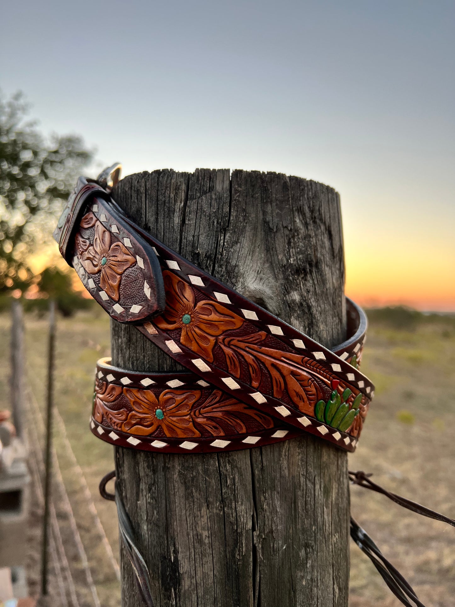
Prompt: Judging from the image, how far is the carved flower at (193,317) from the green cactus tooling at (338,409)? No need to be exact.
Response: 9 cm

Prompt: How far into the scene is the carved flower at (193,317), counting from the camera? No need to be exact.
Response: 28 cm

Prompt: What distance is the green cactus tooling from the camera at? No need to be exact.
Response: 30 cm

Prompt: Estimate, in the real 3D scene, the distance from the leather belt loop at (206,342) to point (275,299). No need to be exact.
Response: 5 cm

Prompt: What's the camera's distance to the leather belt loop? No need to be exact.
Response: 27 cm

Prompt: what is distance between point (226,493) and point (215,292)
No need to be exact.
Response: 11 cm

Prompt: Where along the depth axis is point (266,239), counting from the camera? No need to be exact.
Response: 30 cm

